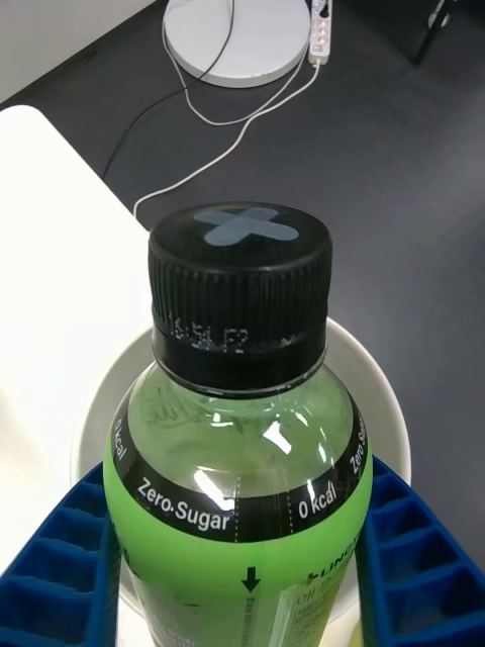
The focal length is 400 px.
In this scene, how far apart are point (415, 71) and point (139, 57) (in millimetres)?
1082

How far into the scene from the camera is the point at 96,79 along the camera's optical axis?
151.6cm

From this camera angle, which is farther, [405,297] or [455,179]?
[455,179]

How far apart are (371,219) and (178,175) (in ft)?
2.247

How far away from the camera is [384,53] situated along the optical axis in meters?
1.558

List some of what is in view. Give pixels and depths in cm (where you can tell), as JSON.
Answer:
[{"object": "power strip", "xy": [320, 29], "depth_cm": 155.5}, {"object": "black cap", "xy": [239, 288]}]

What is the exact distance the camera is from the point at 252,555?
8.3 cm

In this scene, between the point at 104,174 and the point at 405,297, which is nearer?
the point at 405,297

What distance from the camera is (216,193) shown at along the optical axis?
4.499ft

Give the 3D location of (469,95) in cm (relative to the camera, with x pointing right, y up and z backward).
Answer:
(87.8, 88.0, -149.1)

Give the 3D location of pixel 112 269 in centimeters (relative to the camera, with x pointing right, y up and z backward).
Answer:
(-16.6, 7.6, -52.3)

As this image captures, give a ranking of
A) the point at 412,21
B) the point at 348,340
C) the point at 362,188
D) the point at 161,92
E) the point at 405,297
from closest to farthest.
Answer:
the point at 348,340, the point at 405,297, the point at 362,188, the point at 161,92, the point at 412,21

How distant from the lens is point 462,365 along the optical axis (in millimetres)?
1195

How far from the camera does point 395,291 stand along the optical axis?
49.93 inches

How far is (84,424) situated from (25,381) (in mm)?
289

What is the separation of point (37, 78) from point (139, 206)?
2.314 ft

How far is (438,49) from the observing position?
1.559m

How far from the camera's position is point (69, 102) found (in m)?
1.484
